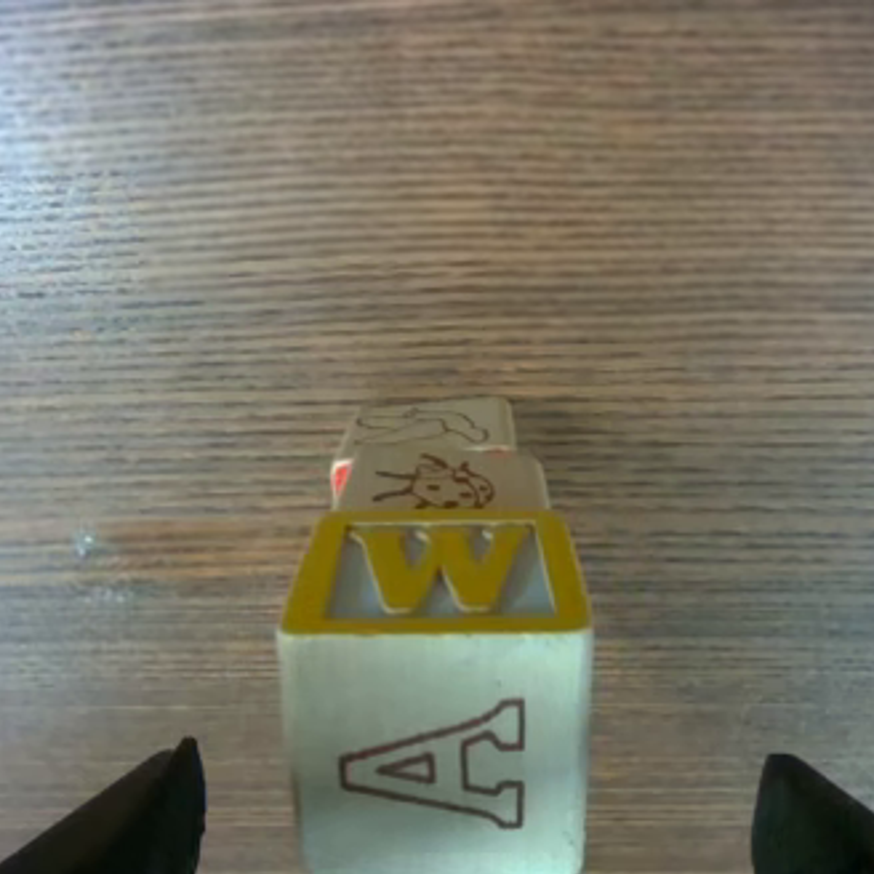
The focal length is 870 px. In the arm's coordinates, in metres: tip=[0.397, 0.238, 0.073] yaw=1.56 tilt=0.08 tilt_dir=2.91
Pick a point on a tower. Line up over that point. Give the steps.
Tower: at (430, 707)
Spot straight below the gripper: (475, 794)
Error right in the image ≈ -0.004 m
Error up in the image ≈ 0.015 m
Image right, in the arm's axes = (cos(yaw), sin(yaw)) = (cos(1.56), sin(1.56)) = (0.011, 1.000)
Image up, in the arm's axes = (-sin(yaw), cos(yaw)) = (-1.000, 0.011)
Move = error right * image right + error up * image up = -0.004 * (0.011, 1.000) + 0.015 * (-1.000, 0.011) = (-0.015, -0.004) m
Goal = tip + move = (0.397, 0.238) + (-0.015, -0.004) = (0.382, 0.234) m
Distance to move = sqrt((-0.015)^2 + (-0.004)^2) = 0.016 m
Lined up before moving (within 0.02 m)? 0.016 < 0.02, so yes
